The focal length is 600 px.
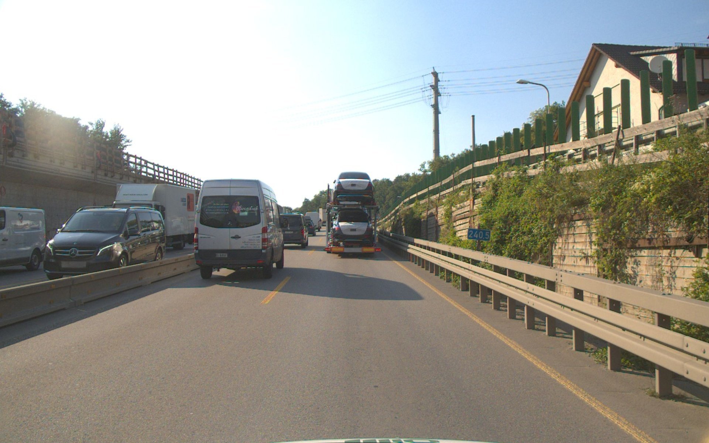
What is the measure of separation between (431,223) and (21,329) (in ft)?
65.0

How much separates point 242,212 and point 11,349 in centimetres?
816

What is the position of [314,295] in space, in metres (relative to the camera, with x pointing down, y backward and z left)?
(1.56, -12.60, 0.98)

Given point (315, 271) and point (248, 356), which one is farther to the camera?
point (315, 271)

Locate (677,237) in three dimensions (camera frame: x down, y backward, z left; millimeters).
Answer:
(241, -7835, -4166)

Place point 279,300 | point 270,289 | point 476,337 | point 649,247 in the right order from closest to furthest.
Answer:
point 476,337
point 649,247
point 279,300
point 270,289

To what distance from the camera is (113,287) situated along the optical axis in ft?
41.6

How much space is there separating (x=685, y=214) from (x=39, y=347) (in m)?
8.15

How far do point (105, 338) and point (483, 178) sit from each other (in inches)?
499

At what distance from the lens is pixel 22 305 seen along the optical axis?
896 cm

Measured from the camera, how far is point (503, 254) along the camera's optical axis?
39.2 feet

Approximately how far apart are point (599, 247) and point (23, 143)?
88.9 feet

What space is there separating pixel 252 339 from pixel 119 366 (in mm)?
1874

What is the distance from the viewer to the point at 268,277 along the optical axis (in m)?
15.9

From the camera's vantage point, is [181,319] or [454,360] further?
[181,319]

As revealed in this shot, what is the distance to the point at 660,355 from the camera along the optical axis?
507 centimetres

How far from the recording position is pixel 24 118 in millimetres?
28034

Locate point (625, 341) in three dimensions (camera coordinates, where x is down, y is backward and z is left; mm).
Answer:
(1123, -5694, -2535)

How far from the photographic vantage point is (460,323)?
30.1 feet

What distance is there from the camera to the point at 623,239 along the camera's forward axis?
9035 millimetres

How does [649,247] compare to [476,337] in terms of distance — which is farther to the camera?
[649,247]

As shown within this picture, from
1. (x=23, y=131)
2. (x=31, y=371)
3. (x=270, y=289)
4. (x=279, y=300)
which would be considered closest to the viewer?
(x=31, y=371)

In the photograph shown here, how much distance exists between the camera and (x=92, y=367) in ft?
20.4
